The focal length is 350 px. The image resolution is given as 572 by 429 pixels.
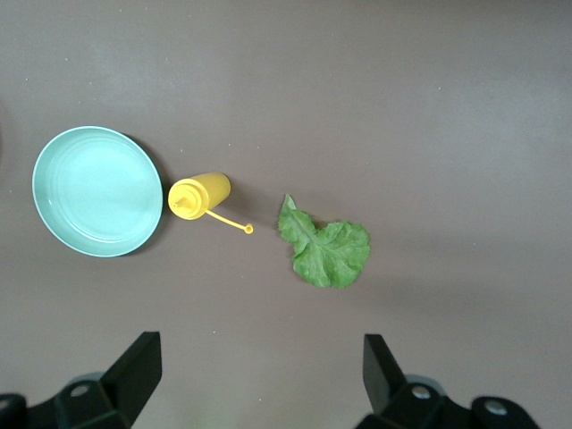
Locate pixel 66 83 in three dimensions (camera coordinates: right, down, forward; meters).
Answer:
(-0.331, -0.198, 0.510)

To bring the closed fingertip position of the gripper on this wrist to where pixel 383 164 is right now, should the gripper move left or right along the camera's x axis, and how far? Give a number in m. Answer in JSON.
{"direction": "right", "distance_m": 0.155}

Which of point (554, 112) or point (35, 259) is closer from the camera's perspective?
point (554, 112)

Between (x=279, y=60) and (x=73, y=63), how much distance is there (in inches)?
11.94

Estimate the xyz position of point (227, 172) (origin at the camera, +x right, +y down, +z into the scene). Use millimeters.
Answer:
(-93, -67, 530)

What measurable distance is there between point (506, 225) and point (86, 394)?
0.59 meters

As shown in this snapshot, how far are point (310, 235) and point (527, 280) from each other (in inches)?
14.14

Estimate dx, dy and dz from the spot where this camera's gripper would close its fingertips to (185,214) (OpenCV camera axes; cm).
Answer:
(-10.6, -6.2, 22.8)

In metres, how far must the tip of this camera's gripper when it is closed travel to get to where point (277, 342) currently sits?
0.45

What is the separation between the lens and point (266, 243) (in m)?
0.55

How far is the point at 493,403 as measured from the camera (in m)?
0.10

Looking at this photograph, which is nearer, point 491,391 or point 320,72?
point 320,72

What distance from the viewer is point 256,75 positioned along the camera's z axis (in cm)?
50.1

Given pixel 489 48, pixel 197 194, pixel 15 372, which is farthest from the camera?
pixel 15 372

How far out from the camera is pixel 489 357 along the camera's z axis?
1.903 ft

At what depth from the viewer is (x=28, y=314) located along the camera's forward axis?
0.59 m

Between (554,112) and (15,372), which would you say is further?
(15,372)

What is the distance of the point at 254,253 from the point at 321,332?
176 mm

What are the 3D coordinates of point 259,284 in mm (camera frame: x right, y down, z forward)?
(-47, 112, 566)

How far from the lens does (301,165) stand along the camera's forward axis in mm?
525

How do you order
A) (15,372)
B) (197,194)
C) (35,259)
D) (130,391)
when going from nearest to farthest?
(130,391) < (197,194) < (35,259) < (15,372)

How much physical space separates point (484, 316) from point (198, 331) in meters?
0.48

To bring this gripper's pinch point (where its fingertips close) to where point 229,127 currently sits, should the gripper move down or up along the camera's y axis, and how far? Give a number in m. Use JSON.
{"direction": "up", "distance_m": 0.192}

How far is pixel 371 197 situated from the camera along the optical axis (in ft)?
1.74

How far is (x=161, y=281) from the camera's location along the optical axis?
1.869ft

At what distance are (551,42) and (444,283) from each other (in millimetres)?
379

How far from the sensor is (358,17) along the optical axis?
18.96 inches
